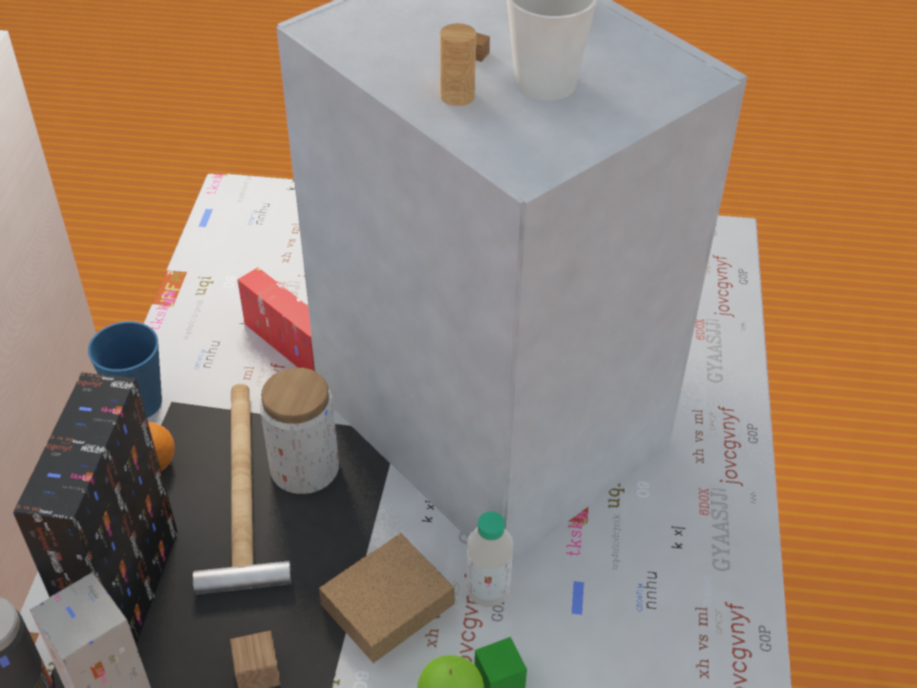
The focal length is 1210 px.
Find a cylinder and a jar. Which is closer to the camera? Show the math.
Cylinder: at (458, 64), depth ~ 110.6 cm
Jar: at (299, 430), depth ~ 142.2 cm
Compare the depths: 110.6 < 142.2
Answer: cylinder
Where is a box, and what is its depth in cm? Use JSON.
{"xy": [277, 316], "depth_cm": 162.5}
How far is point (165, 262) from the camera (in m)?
3.082
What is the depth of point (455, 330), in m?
1.243
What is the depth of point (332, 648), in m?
1.366
